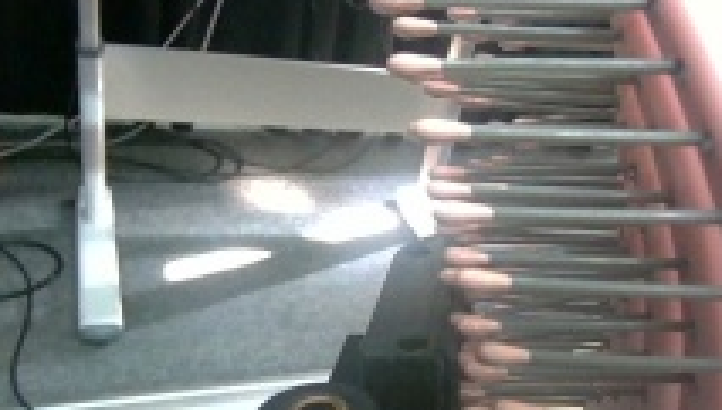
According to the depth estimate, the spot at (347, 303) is 157 cm from the camera.
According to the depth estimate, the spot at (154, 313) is 146 cm from the camera.
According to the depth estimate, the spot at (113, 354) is 136 cm from the camera.
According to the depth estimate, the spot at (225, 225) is 177 cm from the camera.
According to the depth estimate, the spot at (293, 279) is 162 cm from the camera.
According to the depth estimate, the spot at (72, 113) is 197 cm from the camera.
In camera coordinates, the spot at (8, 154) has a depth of 187 cm.
